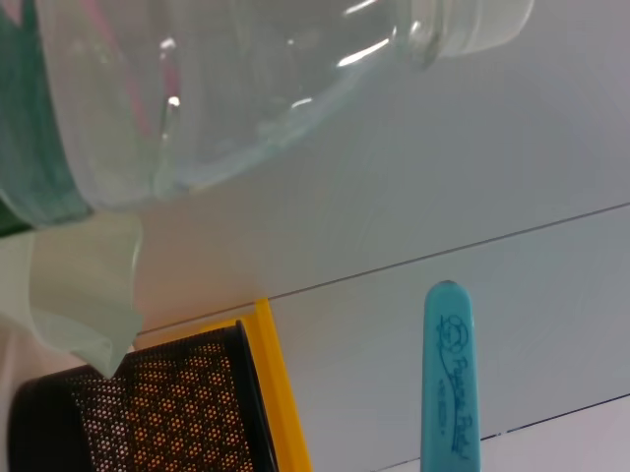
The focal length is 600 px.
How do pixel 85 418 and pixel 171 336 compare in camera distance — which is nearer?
pixel 85 418

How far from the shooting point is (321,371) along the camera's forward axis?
62.7cm

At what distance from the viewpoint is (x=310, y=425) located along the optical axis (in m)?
0.695

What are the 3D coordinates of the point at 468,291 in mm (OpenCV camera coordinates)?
(157, 52, 592)

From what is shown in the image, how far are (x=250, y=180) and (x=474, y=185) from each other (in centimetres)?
19.0

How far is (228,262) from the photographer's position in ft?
1.614

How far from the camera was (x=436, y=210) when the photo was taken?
50.9cm

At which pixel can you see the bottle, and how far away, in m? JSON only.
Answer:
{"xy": [246, 88], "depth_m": 0.394}

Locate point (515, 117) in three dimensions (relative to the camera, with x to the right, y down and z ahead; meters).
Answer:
(0.158, -0.093, 0.462)

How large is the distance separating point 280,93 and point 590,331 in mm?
496

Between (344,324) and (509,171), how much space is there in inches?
8.26

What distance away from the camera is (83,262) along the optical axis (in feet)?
1.014

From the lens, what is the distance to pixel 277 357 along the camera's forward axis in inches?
18.05

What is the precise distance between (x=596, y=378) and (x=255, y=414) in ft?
2.177

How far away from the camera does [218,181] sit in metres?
0.437

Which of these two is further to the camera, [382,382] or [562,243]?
[382,382]

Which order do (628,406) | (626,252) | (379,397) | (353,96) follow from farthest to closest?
(628,406) > (379,397) > (626,252) > (353,96)

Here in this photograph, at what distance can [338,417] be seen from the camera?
697 mm

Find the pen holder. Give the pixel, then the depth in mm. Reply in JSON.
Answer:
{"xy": [138, 414], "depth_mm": 259}
